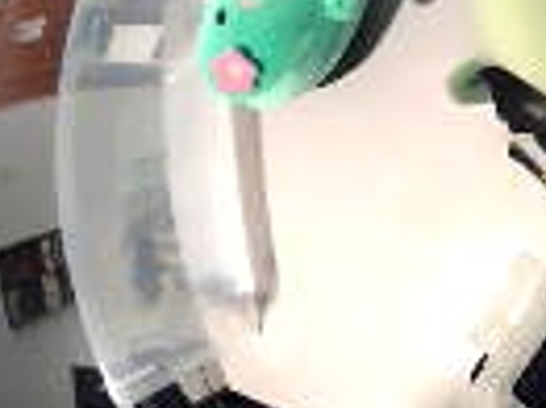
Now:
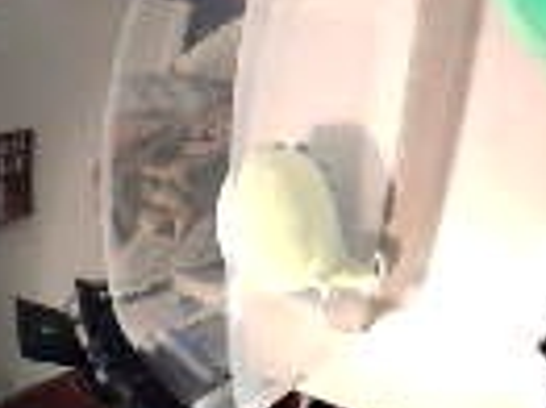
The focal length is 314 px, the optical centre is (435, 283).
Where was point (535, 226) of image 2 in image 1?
[321, 172]
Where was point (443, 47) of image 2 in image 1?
hidden
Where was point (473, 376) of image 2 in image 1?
[337, 358]
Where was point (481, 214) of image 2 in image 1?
[286, 182]
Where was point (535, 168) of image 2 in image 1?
[306, 115]
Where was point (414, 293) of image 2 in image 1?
[274, 280]
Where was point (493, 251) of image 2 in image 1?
[303, 215]
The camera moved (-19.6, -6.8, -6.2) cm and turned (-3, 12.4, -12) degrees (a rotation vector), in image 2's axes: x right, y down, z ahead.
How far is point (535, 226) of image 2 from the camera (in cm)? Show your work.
In image 1: (321, 172)
Lens distortion: too large to triangulate
Depth by eye ≈ 25.9 cm
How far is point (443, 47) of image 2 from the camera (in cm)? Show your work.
In image 1: hidden, so can't triangulate
Depth by eye ≈ 24.7 cm
